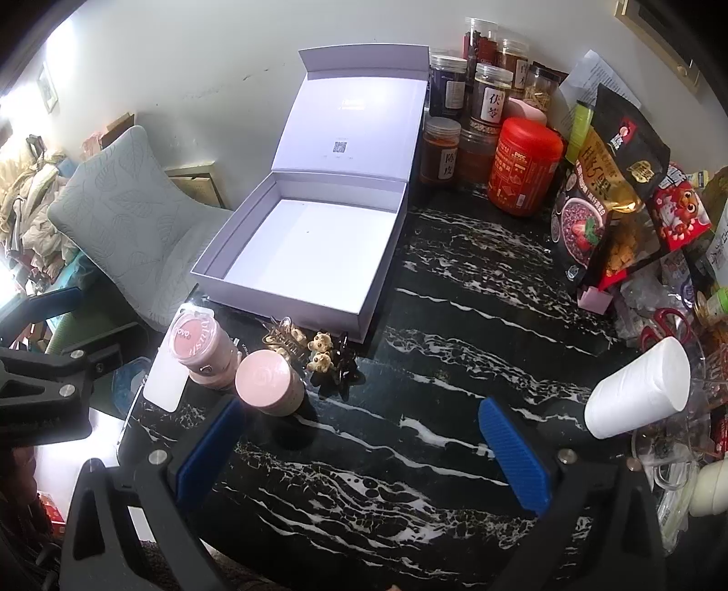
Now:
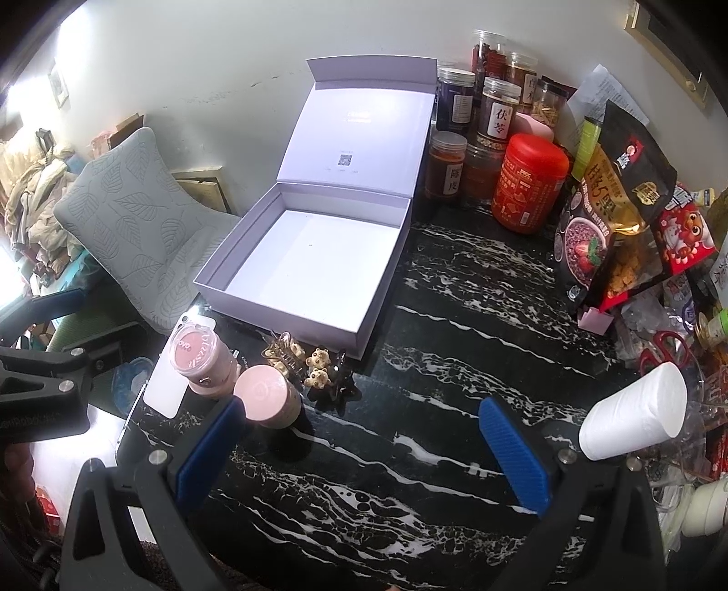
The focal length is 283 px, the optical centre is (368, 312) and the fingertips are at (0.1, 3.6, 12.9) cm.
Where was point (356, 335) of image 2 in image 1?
[357, 317]
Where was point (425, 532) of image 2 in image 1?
[436, 516]
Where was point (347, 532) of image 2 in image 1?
[356, 520]
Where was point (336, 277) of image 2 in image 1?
[336, 260]
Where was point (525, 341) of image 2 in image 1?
[527, 320]
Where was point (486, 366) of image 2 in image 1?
[489, 346]
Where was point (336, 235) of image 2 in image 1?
[333, 221]
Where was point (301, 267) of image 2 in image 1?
[300, 252]
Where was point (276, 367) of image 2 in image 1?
[278, 352]
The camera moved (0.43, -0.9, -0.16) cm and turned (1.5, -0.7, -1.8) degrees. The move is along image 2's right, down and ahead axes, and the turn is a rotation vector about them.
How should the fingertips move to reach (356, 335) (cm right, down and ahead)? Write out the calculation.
Match in image 1: (357, 317)
Lens distortion: small
Without the rotation = (357, 317) rotated by (-1.5, 0.7, 1.8) degrees = (360, 324)
Shift in y = 324 − 335 = -11 px
Pixels from centre = 324 − 312 = 12 px
Depth = (focal length × move down − pixels from centre × move ahead) ÷ shift = (283 × (-0.9) − 12 × (-0.16)) ÷ (-11) = (-254.7 − (-1.92)) ÷ (-11) = -252.78 ÷ (-11) = 23.0 cm
Right of the camera = (x − centre x) × depth ÷ focal length = (356 − 368) × 23.0 ÷ 283 = -1.0 cm
Down from the camera = (y − centre y) × depth ÷ focal length = (335 − 312) × 23.0 ÷ 283 = 1.9 cm
Offset = (right, down, depth) − fingertips = (-1.0, 1.9, 23.0) − (0.1, 3.6, 12.9) = (-1.1, -1.7, 10.1) cm
Is that point where the fingertips would close? no
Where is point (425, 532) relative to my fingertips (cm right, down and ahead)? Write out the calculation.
Match in image 1: (436, 516)
Lens distortion: too large to triangulate
Estimated depth ≈ 17.4 cm
Right of the camera ≈ 4.6 cm
Down from the camera ≈ 17.7 cm
Offset = (right, down, depth) − fingertips = (4.6, 17.7, 17.4) − (0.1, 3.6, 12.9) = (4.5, 14.1, 4.5) cm
Is that point where the fingertips would close? no
